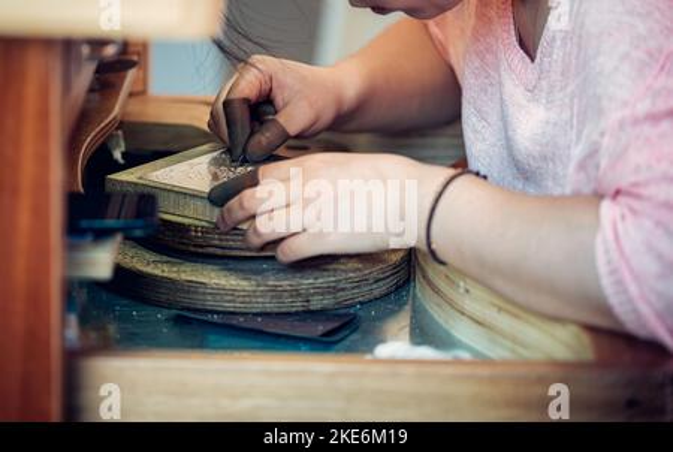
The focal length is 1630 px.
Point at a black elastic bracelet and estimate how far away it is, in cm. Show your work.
Position in the image: (434, 208)
Edges: (428, 252), (461, 169)
Size in pixels = sqrt((461 - 428)**2 + (252 - 169)**2) = 89 px
Physical size ~ 5.8 cm
Distance from the camera = focal length * physical size / size in pixels = 1630 * 5.8 / 89 = 106.2 cm
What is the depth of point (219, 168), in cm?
119.4
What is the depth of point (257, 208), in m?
1.100
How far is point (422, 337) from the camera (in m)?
1.062
